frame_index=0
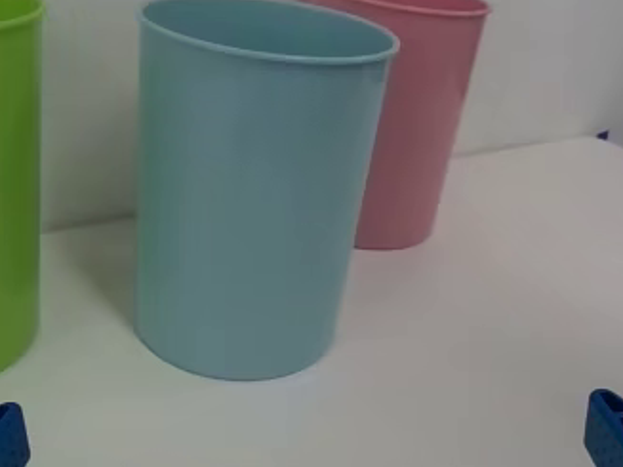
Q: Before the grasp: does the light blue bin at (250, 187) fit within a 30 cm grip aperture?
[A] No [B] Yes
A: B
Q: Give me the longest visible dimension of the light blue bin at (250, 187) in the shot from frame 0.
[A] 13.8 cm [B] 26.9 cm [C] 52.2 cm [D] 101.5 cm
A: B
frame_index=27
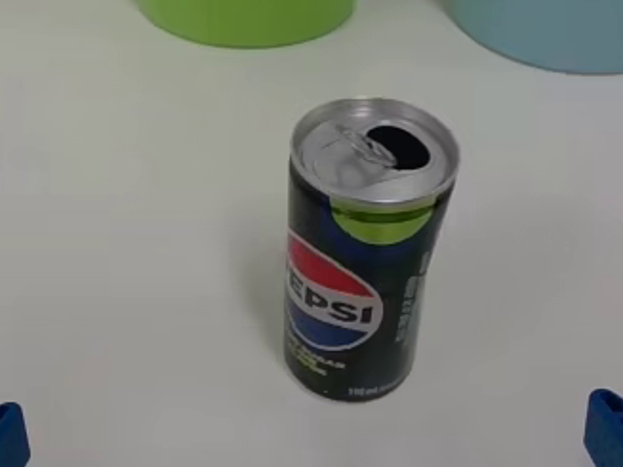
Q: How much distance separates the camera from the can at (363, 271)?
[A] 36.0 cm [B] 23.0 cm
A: B
